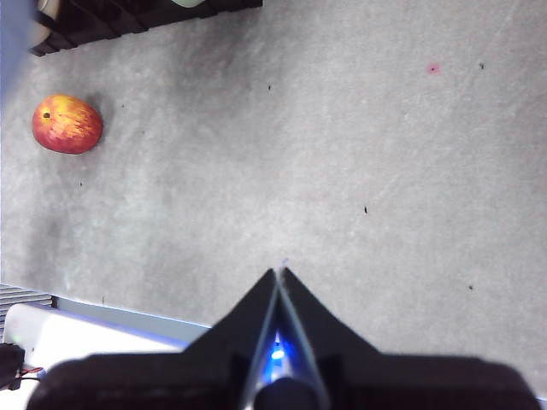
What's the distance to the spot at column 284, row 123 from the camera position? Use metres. About 0.394 metres
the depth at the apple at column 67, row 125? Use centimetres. About 46.5 centimetres
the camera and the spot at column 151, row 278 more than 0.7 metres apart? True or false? False
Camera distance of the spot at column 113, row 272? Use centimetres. About 48.3 centimetres
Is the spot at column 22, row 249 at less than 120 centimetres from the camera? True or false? True
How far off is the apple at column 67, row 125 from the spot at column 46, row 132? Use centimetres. About 2.7 centimetres
